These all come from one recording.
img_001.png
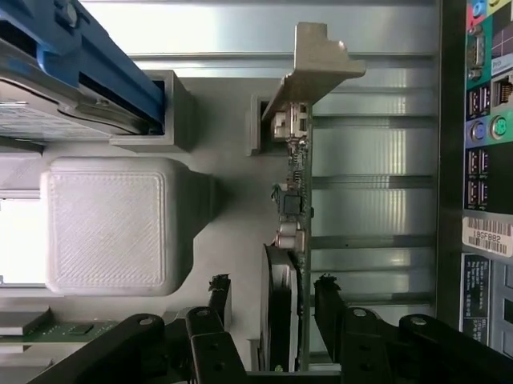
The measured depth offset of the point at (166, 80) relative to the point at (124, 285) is 9.8 centimetres.
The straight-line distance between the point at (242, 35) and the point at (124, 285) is 18.6 centimetres.
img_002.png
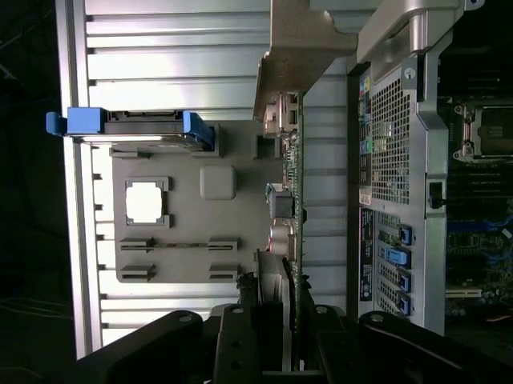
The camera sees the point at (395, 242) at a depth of 31.5 centimetres.
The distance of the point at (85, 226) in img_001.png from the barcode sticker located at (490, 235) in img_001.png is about 19.6 centimetres.
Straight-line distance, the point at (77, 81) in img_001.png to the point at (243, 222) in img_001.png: 13.4 centimetres.
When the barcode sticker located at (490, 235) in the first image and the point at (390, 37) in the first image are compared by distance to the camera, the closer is the barcode sticker located at (490, 235) in the first image.
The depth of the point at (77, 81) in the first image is 8.5 centimetres.
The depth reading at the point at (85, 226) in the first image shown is 6.1 centimetres.
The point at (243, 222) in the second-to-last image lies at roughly 20.3 centimetres from the camera.
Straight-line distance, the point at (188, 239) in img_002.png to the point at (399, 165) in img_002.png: 26.2 centimetres.
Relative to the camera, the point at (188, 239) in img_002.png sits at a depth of 40.5 centimetres.
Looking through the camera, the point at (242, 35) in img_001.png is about 20.2 centimetres away.
